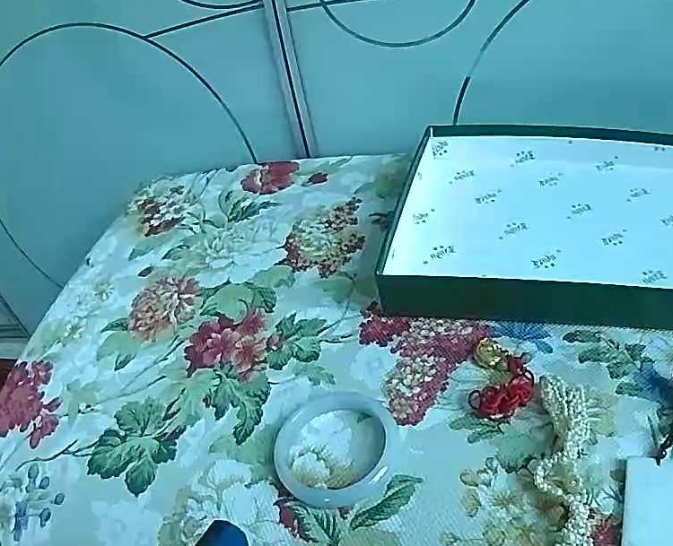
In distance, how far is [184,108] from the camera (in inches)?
23.64

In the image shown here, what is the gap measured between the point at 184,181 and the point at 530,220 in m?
0.371

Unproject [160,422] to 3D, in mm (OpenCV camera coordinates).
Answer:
(-118, 91, 338)

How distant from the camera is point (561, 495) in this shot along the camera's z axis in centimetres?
23.0

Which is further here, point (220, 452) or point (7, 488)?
point (7, 488)

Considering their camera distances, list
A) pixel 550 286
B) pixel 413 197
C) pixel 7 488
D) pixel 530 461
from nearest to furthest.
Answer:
pixel 530 461
pixel 550 286
pixel 7 488
pixel 413 197

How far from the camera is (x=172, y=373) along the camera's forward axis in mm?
368

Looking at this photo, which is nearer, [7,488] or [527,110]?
[7,488]

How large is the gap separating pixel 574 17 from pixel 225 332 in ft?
1.294

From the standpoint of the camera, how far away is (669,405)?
10.13 inches

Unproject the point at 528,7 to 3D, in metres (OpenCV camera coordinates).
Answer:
(0.155, -0.247, 0.435)

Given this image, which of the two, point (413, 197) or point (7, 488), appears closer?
point (7, 488)

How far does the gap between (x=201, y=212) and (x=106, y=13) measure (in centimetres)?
27.4

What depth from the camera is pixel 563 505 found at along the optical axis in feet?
0.759

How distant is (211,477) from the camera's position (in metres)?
0.296

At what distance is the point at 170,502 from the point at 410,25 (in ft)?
1.433

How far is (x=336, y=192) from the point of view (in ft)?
1.622

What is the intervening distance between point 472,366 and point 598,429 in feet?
0.272

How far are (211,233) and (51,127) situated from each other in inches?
14.28

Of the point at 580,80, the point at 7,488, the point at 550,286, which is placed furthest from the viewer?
the point at 580,80

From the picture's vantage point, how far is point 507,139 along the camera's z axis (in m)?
0.467

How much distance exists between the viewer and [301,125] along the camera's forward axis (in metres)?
0.581

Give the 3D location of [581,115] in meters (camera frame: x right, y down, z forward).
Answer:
(0.227, -0.162, 0.486)
